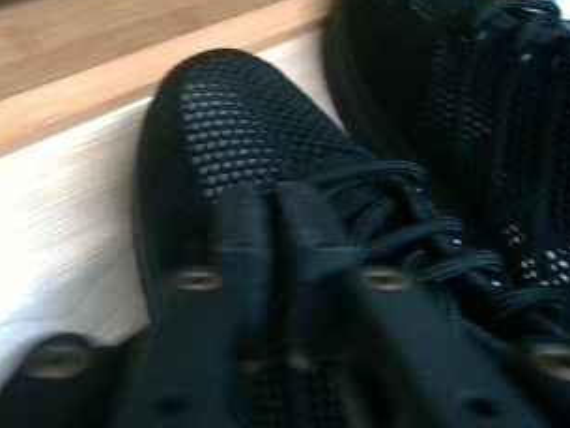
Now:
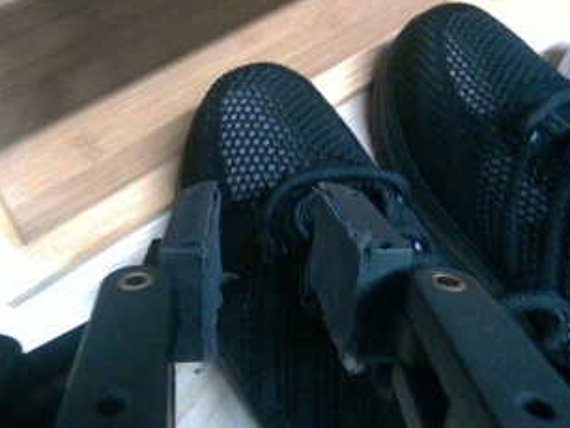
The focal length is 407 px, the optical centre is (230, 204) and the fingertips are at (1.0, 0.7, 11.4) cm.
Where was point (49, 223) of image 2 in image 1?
out of view
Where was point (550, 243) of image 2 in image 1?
[496, 134]
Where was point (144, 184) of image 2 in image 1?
[82, 78]
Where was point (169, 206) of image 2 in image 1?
[109, 104]
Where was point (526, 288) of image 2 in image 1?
[472, 186]
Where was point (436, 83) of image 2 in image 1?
out of view
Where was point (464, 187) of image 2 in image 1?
[413, 97]
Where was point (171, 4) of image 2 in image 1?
out of view
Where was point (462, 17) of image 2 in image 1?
out of view
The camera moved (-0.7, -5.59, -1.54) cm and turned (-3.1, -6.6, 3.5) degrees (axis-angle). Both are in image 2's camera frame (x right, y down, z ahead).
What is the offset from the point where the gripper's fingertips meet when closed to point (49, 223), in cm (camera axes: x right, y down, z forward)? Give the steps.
In image 1: out of view, so can't triangulate
Depth by eye ≈ 20.3 cm
Right of the camera = (x - centre x) · depth / focal length = (49 - 230) · 20.3 / 407 = -9.0 cm
Down from the camera = (y - centre y) · depth / focal length = (223 - 204) · 20.3 / 407 = 0.9 cm
Offset = (right, down, depth) - fingertips = (-9.0, 0.9, 20.3) - (1.0, 0.7, 11.4) = (-10.0, 0.2, 8.9) cm
Between the fingers? no
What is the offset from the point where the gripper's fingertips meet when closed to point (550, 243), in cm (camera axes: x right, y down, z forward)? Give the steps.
In image 1: (496, 134)
Lens distortion: small
With the camera's turn undone = (496, 134) rotated by (3.1, 6.6, -3.5) degrees = (567, 84)
Parallax in y = 84 - 243 = -159 px
Pixels from centre = 84 - 204 = -120 px
Depth = (focal length · move down - pixels from centre · move ahead) / parallax = (407 · (-5.59) - (-120) · (-1.54)) / (-159) = (-2275.13 - 184.8) / (-159) = -2459.93 / (-159) = 15.5 cm
Right of the camera = (x - centre x) · depth / focal length = (550 - 230) · 15.5 / 407 = 12.2 cm
Down from the camera = (y - centre y) · depth / focal length = (243 - 204) · 15.5 / 407 = 1.5 cm
Offset = (right, down, depth) - fingertips = (12.2, 1.5, 15.5) - (1.0, 0.7, 11.4) = (11.2, 0.8, 4.1) cm
Between the fingers? no
